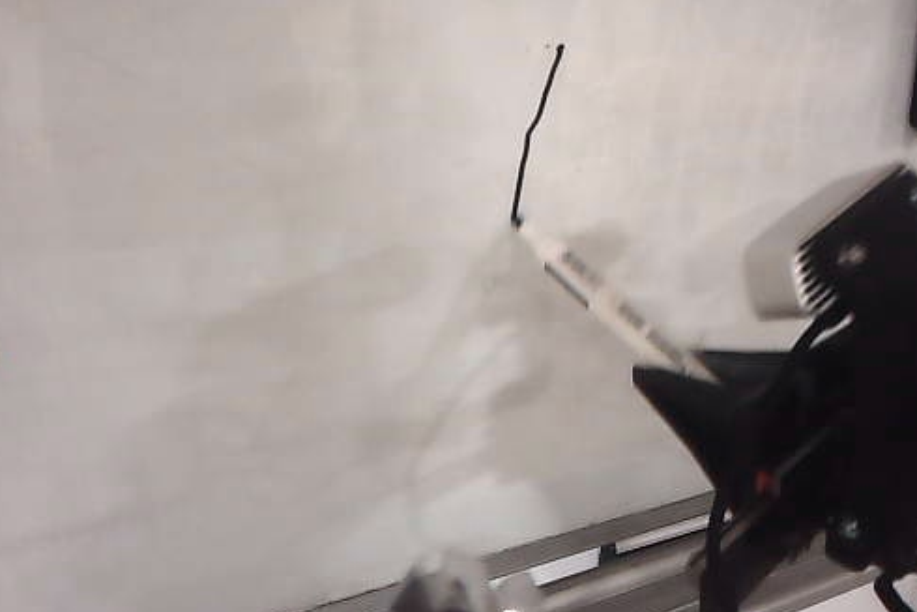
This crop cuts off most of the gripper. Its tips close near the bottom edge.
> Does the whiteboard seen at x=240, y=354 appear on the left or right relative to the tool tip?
Left.
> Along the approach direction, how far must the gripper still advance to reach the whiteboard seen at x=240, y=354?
14.5cm.
